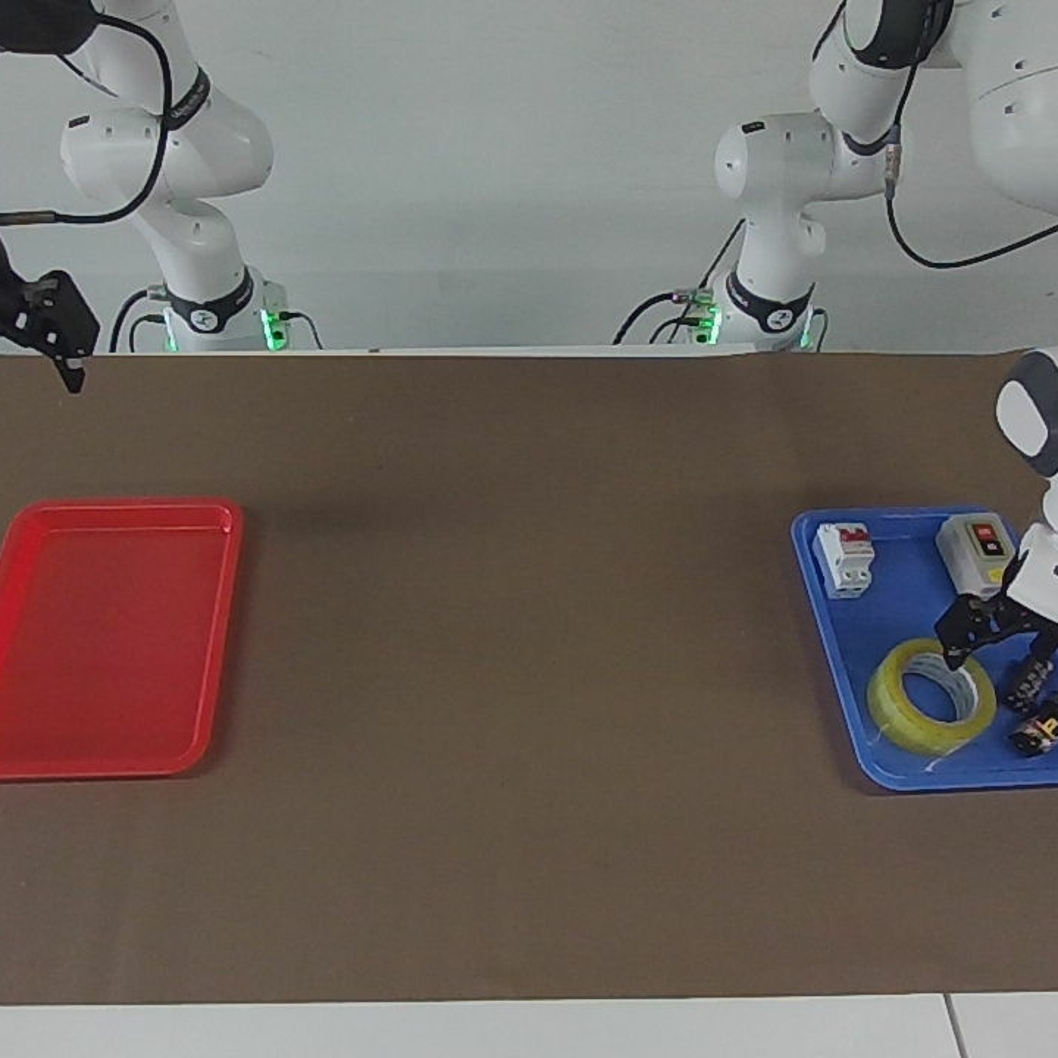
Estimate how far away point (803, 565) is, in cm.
102.2
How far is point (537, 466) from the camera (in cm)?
113.8
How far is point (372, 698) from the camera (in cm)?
94.6
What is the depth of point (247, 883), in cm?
83.7
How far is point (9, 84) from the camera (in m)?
1.54
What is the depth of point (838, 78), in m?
0.99
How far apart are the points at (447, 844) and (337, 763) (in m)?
0.14
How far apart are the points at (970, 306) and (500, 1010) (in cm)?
189.2
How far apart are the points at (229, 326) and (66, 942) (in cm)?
83.1
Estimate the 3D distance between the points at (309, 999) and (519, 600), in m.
0.45
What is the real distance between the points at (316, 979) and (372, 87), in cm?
139.2
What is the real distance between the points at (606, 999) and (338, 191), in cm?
147.9
